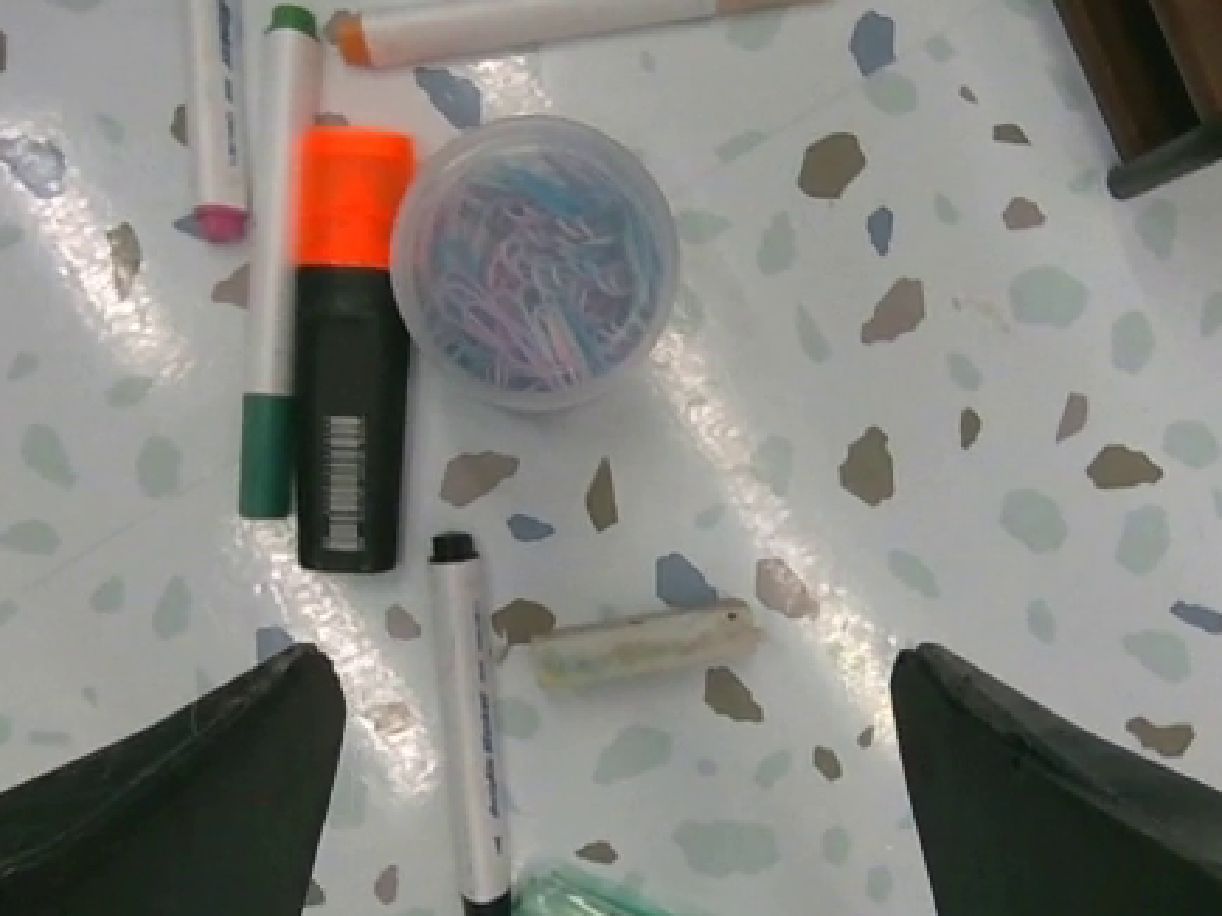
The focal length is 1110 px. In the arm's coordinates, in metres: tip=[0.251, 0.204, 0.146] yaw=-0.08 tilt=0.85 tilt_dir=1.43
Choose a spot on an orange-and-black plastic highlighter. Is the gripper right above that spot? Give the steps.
Orange-and-black plastic highlighter: at (360, 169)
Where the gripper would land: (577, 583)
Gap right in the image ≈ -0.052 m
Gap up in the image ≈ 0.098 m
Image right, in the arm's axes = (cos(yaw), sin(yaw)) = (cos(-0.08), sin(-0.08)) = (0.997, -0.080)
Image up, in the arm's axes = (-sin(yaw), cos(yaw)) = (0.080, 0.997)
Move = gap right × image right + gap up × image up = -0.052 × (0.997, -0.080) + 0.098 × (0.080, 0.997) = (-0.044, 0.102) m
Target = tip + move = (0.251, 0.204) + (-0.044, 0.102) = (0.207, 0.306) m
Distance to move = √((-0.044)² + 0.102²) = 0.111 m
Lined up (within 0.02 m)? 0.111 ≥ 0.02, so no
